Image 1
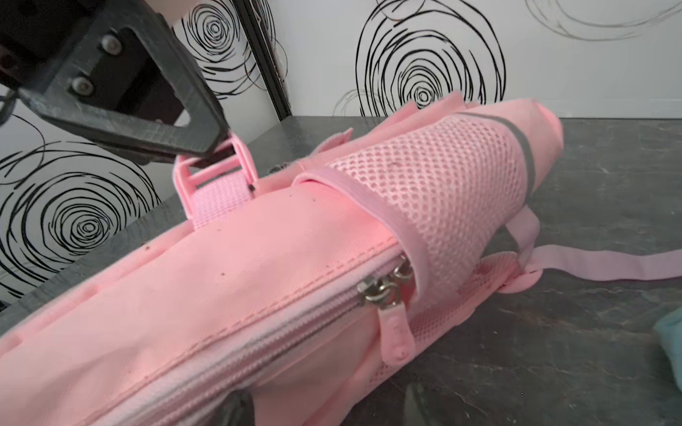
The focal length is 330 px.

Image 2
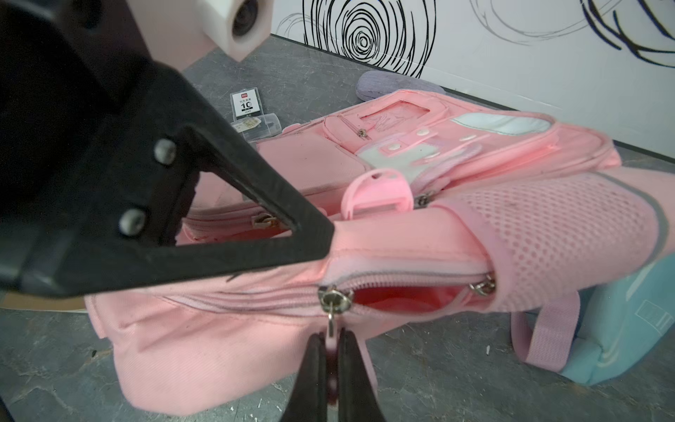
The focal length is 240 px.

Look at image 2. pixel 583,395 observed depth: 23.4 centimeters
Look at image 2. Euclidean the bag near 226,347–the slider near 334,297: 5.7 centimeters
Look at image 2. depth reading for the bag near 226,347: 10.7 centimeters
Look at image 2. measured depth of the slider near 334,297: 9.1 centimeters
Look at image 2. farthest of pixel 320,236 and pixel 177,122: pixel 320,236
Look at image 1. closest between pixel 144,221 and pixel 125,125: pixel 125,125
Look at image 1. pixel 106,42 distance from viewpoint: 13.7 centimeters
